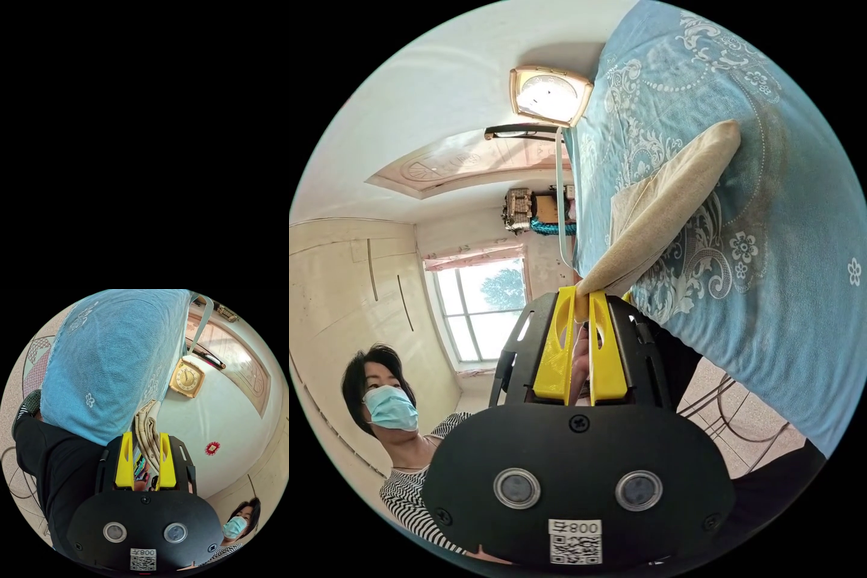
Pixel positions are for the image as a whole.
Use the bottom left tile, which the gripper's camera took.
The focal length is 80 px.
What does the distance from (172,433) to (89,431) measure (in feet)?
5.478

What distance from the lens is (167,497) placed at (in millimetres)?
48

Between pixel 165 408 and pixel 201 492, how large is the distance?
128.71 inches

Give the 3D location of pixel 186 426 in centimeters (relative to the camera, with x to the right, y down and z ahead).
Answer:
(79.0, -19.9, 155.9)

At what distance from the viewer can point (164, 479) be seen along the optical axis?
0.066m

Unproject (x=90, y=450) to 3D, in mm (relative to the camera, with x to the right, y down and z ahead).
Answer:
(-147, 39, 193)

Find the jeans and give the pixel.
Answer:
[149,430]

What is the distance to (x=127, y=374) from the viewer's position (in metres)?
0.143

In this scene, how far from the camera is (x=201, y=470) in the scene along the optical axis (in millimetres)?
1935

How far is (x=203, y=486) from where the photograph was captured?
221.4 centimetres

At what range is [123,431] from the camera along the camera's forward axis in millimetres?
248

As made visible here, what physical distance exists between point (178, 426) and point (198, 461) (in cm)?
109.2

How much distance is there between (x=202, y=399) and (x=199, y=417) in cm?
34.4

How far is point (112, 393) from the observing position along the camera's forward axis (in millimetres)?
154

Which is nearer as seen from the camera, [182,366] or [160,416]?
[182,366]

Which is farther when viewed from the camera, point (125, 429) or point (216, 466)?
point (216, 466)

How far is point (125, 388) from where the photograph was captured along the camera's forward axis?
0.530 ft

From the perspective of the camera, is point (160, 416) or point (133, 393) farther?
point (160, 416)
